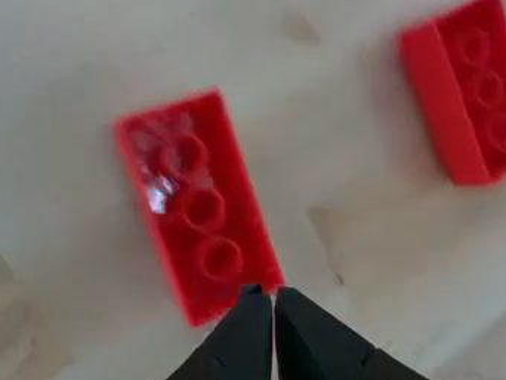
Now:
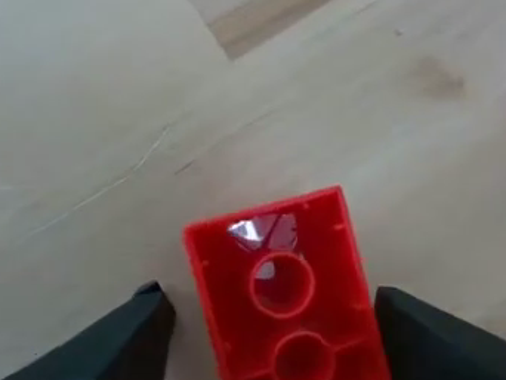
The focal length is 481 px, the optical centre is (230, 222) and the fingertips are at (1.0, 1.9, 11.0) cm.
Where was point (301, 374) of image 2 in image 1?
[203, 218]
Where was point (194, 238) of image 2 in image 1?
[122, 126]
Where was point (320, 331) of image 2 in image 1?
[215, 188]
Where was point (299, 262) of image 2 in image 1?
[196, 141]
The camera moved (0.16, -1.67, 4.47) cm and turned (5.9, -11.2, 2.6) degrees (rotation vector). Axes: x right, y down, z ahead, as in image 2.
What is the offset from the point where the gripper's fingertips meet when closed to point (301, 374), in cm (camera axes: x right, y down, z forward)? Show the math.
In image 1: (203, 218)
Lens distortion: small
With the camera's turn undone = (203, 218) rotated by (-5.9, 11.2, -2.6) degrees = (299, 267)
Disparity in y = 267 - 374 = -107 px
Pixels from centre = 267 - 222 = 45 px
Depth = (focal length * move down - pixels from centre * move ahead) / disparity = (481 * (-1.67) - 45 * 4.47) / (-107) = (-803.27 - 201.15) / (-107) = -1004.42 / (-107) = 9.4 cm
Right of the camera = (x - centre x) * depth / focal length = (301 - 230) * 9.4 / 481 = 1.4 cm
Down from the camera = (y - centre y) * depth / focal length = (374 - 222) * 9.4 / 481 = 3.0 cm
Offset = (right, down, depth) - fingertips = (1.4, 3.0, 9.4) - (1.0, 1.9, 11.0) = (0.4, 1.1, -1.6) cm
Is that point where the fingertips would close? yes
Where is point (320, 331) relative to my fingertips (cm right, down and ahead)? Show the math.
In image 1: (215, 188)
Lens distortion: small
With the camera's turn undone = (215, 188) rotated by (-5.9, 11.2, -2.6) degrees = (309, 236)
Disparity in y = 236 - 331 = -95 px
Pixels from centre = 236 - 222 = 14 px
Depth = (focal length * move down - pixels from centre * move ahead) / disparity = (481 * (-1.67) - 14 * 4.47) / (-95) = (-803.27 - 62.58) / (-95) = -865.85 / (-95) = 9.1 cm
Right of the camera = (x - centre x) * depth / focal length = (320 - 230) * 9.1 / 481 = 1.7 cm
Down from the camera = (y - centre y) * depth / focal length = (331 - 222) * 9.1 / 481 = 2.1 cm
Offset = (right, down, depth) - fingertips = (1.7, 2.1, 9.1) - (1.0, 1.9, 11.0) = (0.7, 0.2, -1.9) cm
Is that point where the fingertips would close? yes
